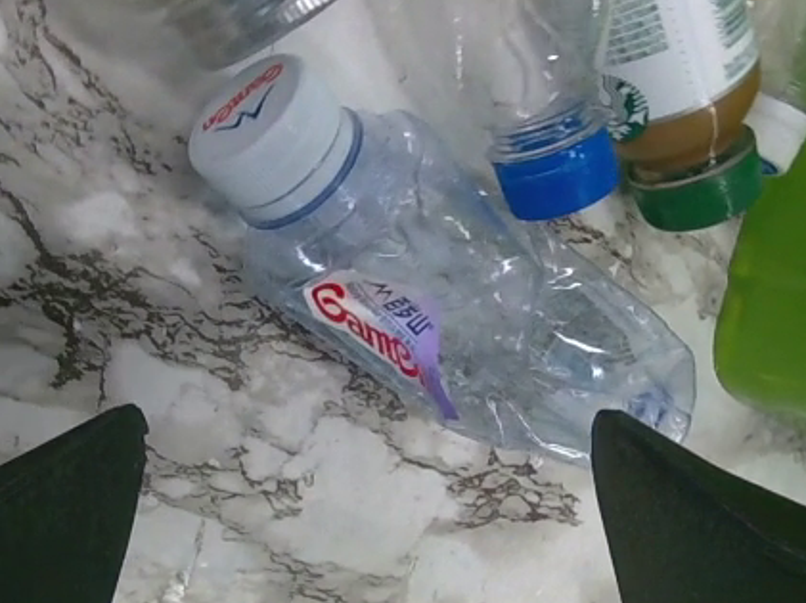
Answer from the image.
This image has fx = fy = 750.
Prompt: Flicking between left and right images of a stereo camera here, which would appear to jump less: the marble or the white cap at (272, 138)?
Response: The marble.

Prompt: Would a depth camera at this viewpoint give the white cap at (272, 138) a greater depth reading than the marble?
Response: No.

